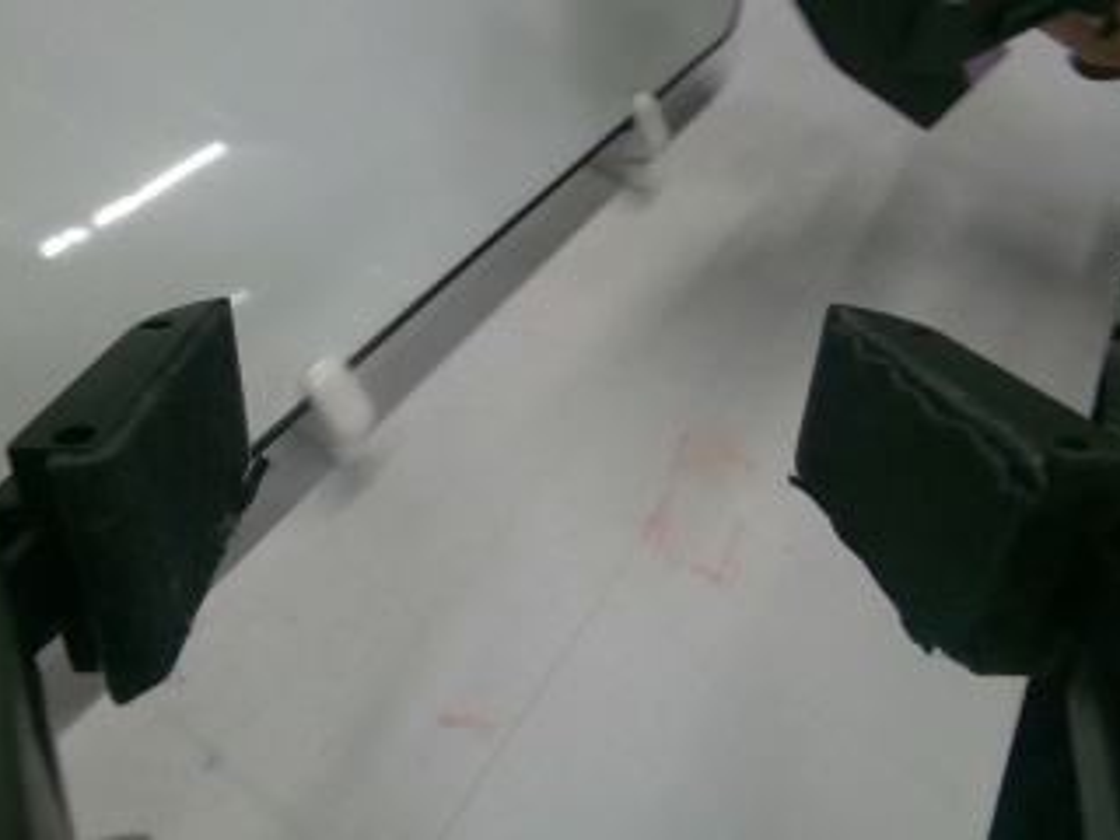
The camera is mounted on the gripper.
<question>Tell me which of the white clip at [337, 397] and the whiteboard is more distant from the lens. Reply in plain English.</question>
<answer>The white clip is the farther one.</answer>
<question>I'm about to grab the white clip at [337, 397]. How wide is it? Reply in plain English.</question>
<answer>It measures about 14 mm.</answer>
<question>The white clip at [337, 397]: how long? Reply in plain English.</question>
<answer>25 mm, roughly.</answer>
